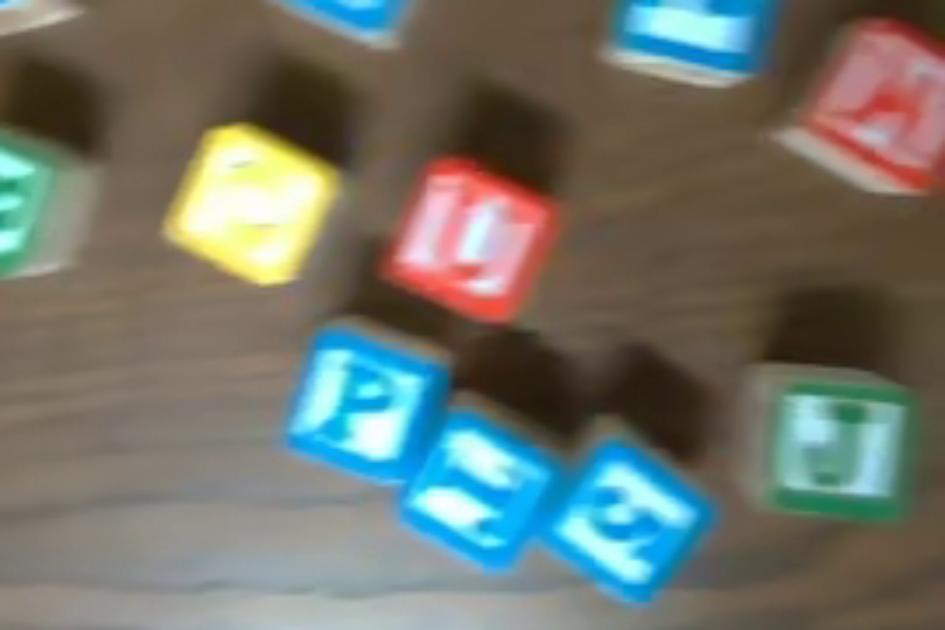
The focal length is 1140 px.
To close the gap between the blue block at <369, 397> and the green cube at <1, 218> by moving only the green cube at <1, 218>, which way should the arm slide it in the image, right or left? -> right
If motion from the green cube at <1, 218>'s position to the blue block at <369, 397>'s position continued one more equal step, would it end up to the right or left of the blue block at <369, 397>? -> right
